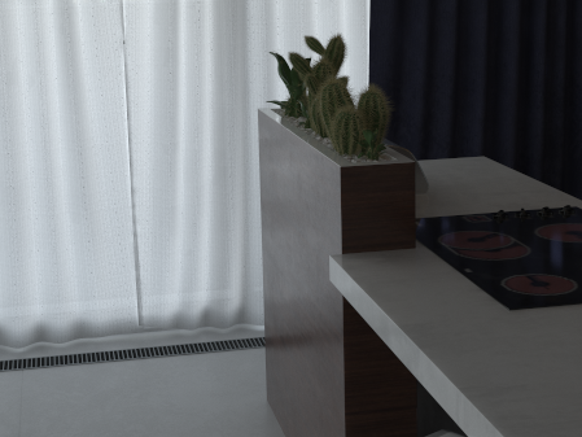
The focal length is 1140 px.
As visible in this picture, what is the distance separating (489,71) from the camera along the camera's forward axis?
4.47 meters

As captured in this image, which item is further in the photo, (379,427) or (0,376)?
(0,376)

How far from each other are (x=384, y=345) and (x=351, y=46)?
1.90 metres

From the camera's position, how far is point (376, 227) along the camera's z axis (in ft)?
8.65

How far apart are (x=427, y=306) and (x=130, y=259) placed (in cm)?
227

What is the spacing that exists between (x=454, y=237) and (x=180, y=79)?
180 cm

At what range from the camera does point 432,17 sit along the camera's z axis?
14.2ft

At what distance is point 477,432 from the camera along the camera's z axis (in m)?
1.75

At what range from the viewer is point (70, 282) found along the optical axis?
4.33 meters

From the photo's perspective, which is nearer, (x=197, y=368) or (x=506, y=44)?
(x=197, y=368)

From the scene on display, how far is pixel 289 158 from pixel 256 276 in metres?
1.38

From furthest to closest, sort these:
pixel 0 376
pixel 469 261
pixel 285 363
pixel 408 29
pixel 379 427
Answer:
pixel 408 29
pixel 0 376
pixel 285 363
pixel 379 427
pixel 469 261

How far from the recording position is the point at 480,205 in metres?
3.08

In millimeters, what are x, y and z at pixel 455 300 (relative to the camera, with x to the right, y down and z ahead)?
(323, 159, 2277)

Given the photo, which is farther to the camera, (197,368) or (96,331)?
(96,331)

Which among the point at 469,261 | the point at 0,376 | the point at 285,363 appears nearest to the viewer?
the point at 469,261

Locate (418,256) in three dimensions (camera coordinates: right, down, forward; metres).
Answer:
(0.29, 0.08, 2.60)

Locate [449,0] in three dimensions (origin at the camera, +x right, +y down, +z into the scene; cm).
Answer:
(60, -82, 430)

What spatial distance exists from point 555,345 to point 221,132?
246 cm

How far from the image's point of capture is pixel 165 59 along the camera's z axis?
13.7 ft

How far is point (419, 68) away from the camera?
434 cm

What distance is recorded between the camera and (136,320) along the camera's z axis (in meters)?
4.40

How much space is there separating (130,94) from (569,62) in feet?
5.70
